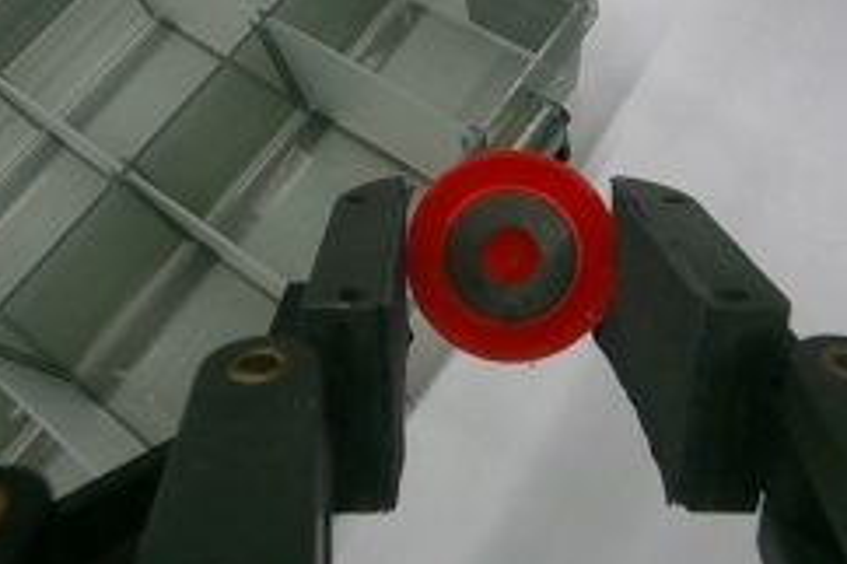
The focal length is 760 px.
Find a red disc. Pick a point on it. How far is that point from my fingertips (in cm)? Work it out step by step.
Where the fingertips would meet: pixel (512, 239), depth ≈ 11.4 cm
Red disc: pixel (523, 173), depth ≈ 8.7 cm
Forward = object depth - fingertip depth = 8.7 - 11.4 = -2.7 cm
Right of the fingertips ≈ -0.1 cm
Down from the fingertips ≈ -0.9 cm
Distance = √(forward² + right² + down²) = √((-2.7)² + (-0.1)² + (-0.9)²) = 2.8 cm
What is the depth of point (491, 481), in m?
0.172
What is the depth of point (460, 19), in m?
0.223
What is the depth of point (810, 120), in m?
0.201
